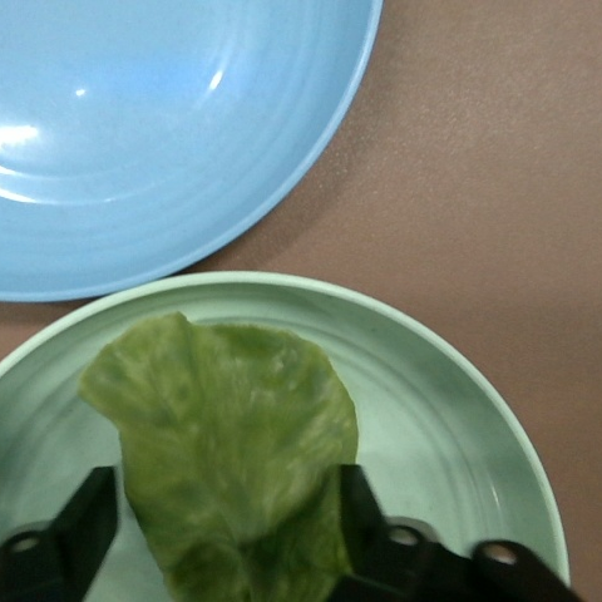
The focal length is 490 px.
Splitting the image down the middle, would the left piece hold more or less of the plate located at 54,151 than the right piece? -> More
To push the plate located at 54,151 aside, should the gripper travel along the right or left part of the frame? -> Left
